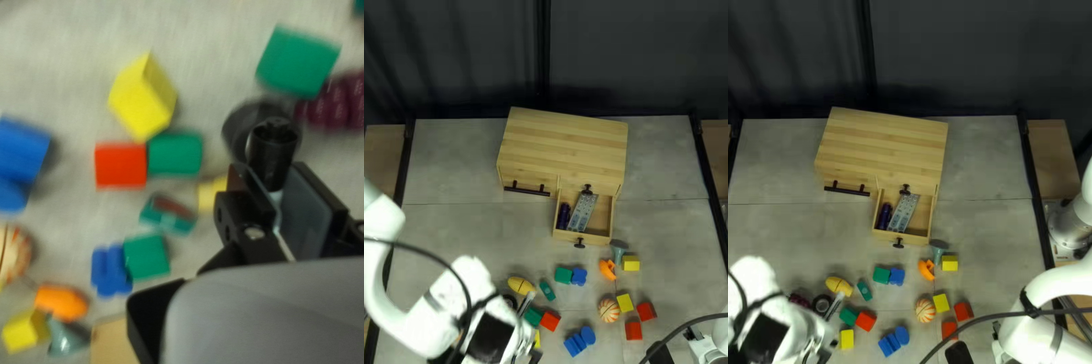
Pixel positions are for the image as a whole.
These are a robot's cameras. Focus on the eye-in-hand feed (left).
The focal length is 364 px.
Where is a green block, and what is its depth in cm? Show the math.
Position in the image: (298, 61)
Opposite edges: (264, 51), (327, 77)
Apparent size = sqrt((327 - 264)^2 + (77 - 51)^2) = 68 px
True size ≈ 4.6 cm
Depth = focal length * true size / apparent size = 364 * 4.6 / 68 = 24.6 cm
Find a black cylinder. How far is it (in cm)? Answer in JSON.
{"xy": [275, 159], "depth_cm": 14.7}
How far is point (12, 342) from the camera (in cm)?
42.3
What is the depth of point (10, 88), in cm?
26.4
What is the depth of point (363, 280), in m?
0.077
